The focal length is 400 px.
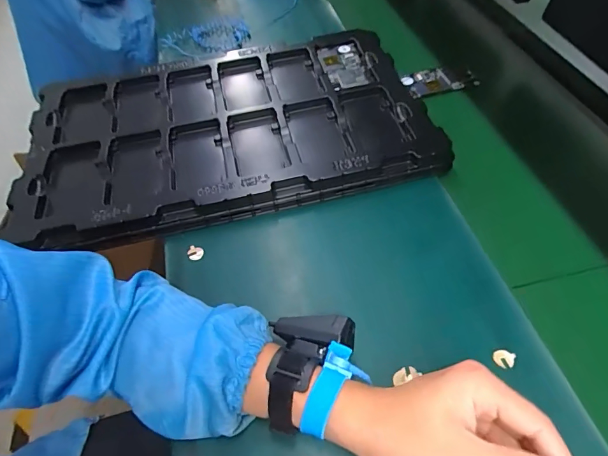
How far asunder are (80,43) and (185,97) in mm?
487

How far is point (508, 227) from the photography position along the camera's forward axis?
0.57 m

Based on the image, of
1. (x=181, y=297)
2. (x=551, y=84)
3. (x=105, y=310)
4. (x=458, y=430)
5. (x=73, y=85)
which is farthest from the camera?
(x=551, y=84)

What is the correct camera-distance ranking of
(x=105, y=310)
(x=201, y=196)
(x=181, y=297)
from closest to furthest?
(x=105, y=310) → (x=181, y=297) → (x=201, y=196)

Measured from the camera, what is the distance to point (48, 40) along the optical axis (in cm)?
90.9

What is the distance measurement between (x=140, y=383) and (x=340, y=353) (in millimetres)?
168

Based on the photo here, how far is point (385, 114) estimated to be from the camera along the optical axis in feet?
1.84

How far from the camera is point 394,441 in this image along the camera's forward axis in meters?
0.27

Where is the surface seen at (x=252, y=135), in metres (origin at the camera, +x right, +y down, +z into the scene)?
(-0.072, -0.128, 0.554)

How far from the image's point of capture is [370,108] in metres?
0.58

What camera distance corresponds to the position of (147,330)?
1.130 feet

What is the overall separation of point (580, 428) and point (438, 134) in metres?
0.34

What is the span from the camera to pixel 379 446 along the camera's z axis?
0.27 metres

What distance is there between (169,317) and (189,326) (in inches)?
0.78

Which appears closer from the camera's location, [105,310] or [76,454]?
[105,310]

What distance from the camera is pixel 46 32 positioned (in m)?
0.89

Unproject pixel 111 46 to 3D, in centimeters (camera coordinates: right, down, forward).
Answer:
(-42.7, -40.1, 88.1)

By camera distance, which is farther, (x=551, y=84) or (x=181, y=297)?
(x=551, y=84)

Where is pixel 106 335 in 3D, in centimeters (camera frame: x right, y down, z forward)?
(-16.0, 8.7, 32.6)

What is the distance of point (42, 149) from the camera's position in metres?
0.50

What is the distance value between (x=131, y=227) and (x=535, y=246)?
524 mm

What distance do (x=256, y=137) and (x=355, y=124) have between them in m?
0.14
